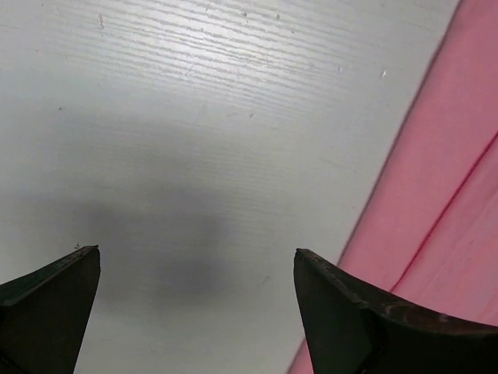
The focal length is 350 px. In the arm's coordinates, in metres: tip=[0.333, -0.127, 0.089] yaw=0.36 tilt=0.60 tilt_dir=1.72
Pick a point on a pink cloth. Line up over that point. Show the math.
Pink cloth: pixel (423, 243)
Going straight down, the gripper lands at: (182, 206)
Gap right in the picture: about 0.171 m
Gap up in the picture: about -0.033 m
Picture right, in the arm's axes = (cos(yaw), sin(yaw)) = (cos(0.36), sin(0.36)) = (0.936, 0.352)
Picture up, in the arm's axes = (-sin(yaw), cos(yaw)) = (-0.352, 0.936)
Move = gap right * picture right + gap up * picture up = 0.171 * (0.936, 0.352) + (-0.033) * (-0.352, 0.936) = (0.172, 0.029) m
Goal = tip + move = (0.333, -0.127) + (0.172, 0.029) = (0.505, -0.098) m
Distance to move = sqrt(0.172^2 + 0.029^2) = 0.174 m
Already lined up (within 0.02 m)? 0.174 >= 0.02, so no
